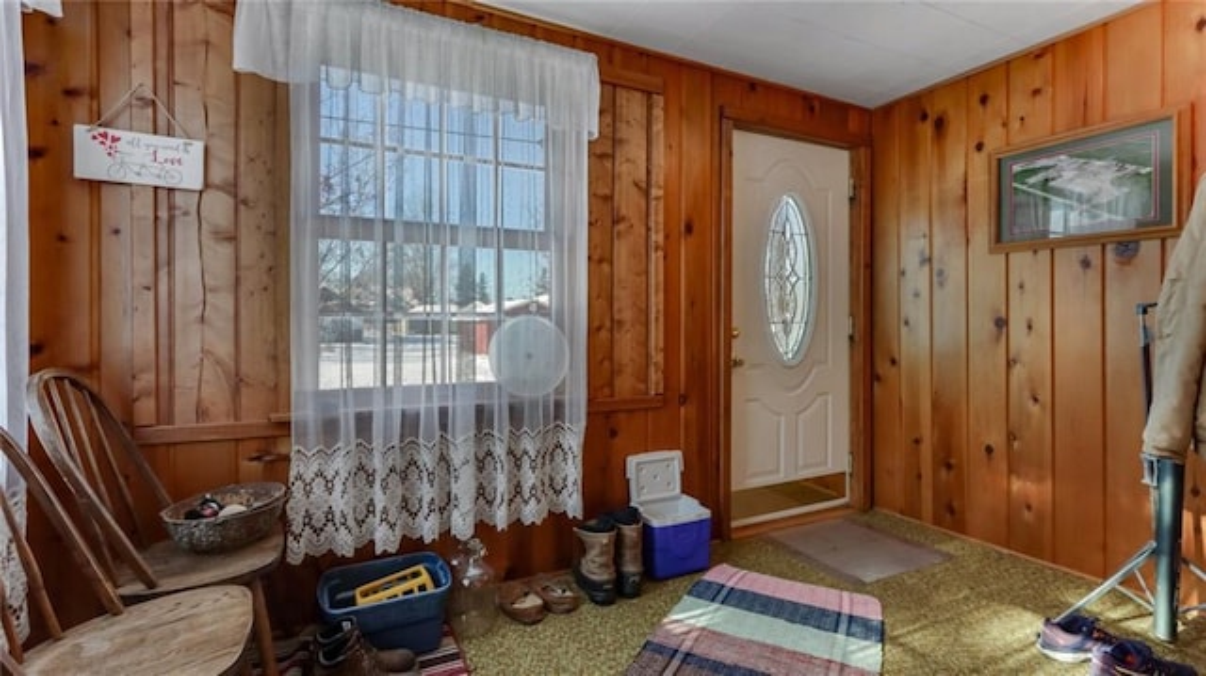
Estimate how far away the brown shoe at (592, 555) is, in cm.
216.8
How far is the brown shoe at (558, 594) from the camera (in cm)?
212.9
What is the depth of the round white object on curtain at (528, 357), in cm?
213.9
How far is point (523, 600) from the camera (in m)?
2.074
